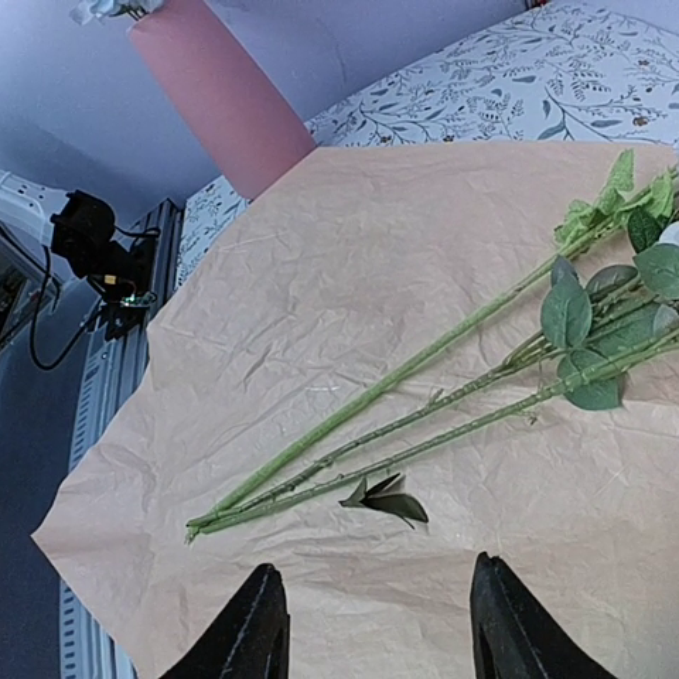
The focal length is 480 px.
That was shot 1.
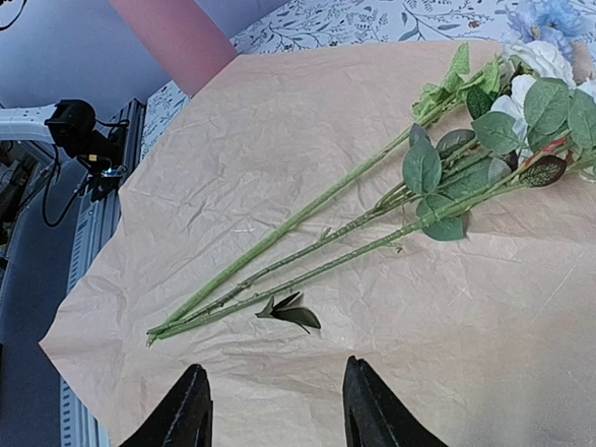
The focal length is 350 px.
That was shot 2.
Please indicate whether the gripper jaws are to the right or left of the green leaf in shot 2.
Left
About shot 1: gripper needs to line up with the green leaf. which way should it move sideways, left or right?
Right
